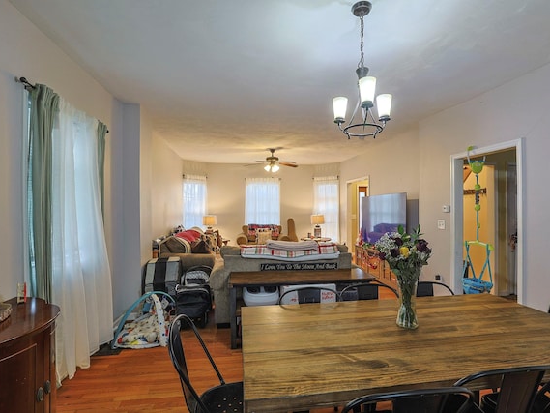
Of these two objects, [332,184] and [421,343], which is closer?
[421,343]

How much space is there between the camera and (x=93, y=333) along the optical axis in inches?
104

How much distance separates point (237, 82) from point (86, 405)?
2.93 metres

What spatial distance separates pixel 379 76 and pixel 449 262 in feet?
8.21

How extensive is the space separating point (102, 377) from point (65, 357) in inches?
14.0

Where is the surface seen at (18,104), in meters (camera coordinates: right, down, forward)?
(-1.68, -0.66, 1.92)

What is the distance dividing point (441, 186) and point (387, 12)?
269 centimetres

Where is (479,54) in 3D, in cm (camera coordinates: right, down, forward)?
(168, -125, 234)

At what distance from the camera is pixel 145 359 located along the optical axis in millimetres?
2710

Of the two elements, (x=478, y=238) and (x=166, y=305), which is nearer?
(x=166, y=305)

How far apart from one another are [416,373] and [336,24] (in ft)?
6.81

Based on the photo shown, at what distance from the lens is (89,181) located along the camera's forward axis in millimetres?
2630

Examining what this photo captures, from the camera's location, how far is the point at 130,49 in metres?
2.32

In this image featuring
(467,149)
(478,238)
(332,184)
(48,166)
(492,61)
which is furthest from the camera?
(332,184)

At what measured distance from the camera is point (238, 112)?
380 centimetres

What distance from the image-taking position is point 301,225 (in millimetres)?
8590

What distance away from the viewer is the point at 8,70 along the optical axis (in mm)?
1826

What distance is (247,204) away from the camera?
8.33m

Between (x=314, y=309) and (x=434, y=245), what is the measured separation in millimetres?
2870

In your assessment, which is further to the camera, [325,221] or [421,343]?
[325,221]

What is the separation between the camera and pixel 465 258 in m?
4.24

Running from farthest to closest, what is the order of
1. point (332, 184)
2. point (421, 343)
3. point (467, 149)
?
point (332, 184) > point (467, 149) > point (421, 343)

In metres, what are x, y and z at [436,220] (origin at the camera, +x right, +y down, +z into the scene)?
(2.22, 0.19, 3.92)
